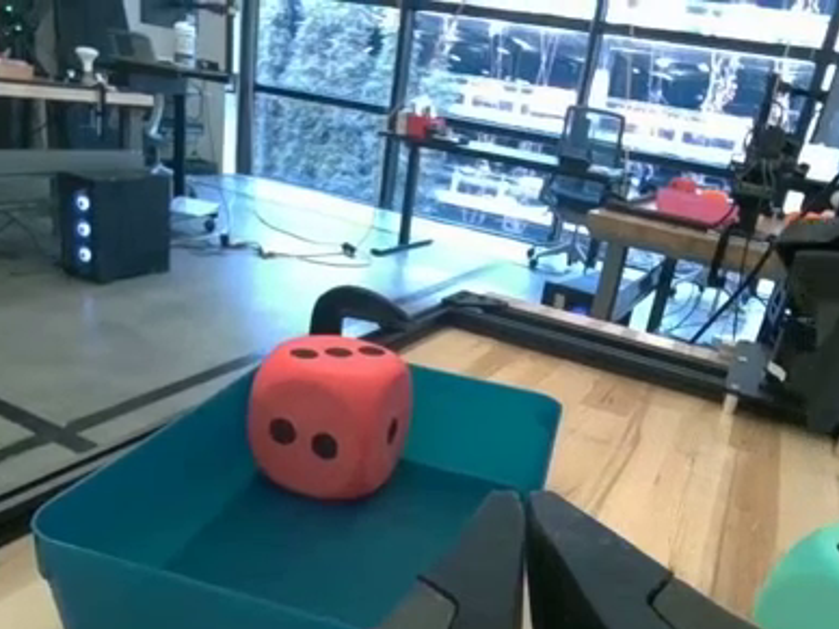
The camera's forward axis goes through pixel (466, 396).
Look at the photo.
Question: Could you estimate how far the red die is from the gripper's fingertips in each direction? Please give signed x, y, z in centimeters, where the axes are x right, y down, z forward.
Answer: [-8.4, -2.7, 28.5]

